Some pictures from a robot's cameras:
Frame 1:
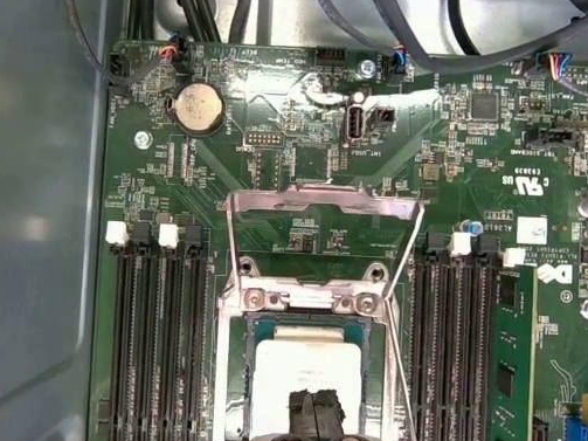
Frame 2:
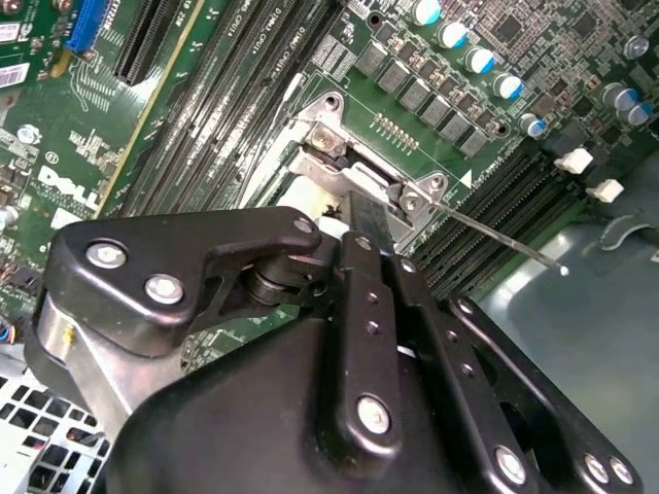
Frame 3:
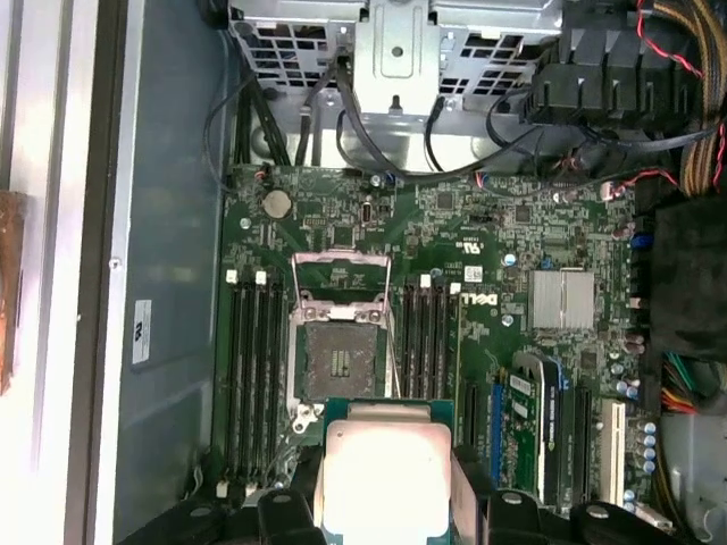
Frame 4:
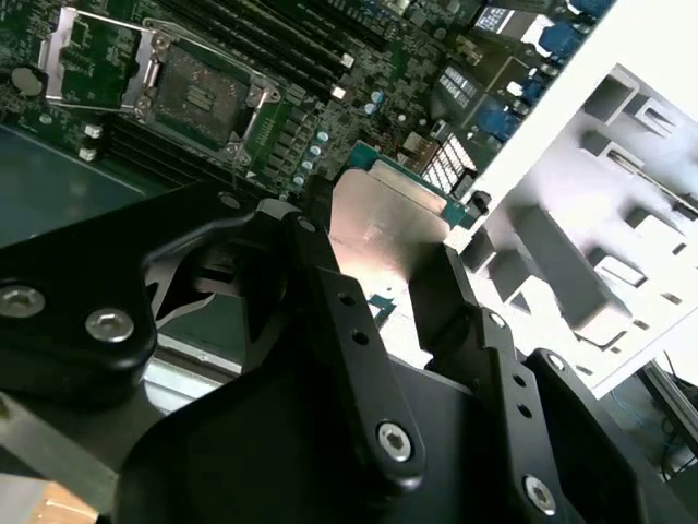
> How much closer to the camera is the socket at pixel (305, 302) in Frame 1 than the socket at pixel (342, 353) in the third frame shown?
13.4 cm
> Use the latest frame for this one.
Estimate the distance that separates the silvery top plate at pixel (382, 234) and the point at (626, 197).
32.1 cm
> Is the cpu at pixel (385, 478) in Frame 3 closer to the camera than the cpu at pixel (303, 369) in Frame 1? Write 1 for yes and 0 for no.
1
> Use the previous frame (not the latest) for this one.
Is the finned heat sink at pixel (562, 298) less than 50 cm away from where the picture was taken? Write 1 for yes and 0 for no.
1
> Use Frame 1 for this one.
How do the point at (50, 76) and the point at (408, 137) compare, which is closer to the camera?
the point at (50, 76)
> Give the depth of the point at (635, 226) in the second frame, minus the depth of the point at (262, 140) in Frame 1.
-4.2 cm
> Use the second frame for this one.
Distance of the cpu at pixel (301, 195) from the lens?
17.0 cm
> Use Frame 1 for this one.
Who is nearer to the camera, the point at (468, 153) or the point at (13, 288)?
the point at (13, 288)
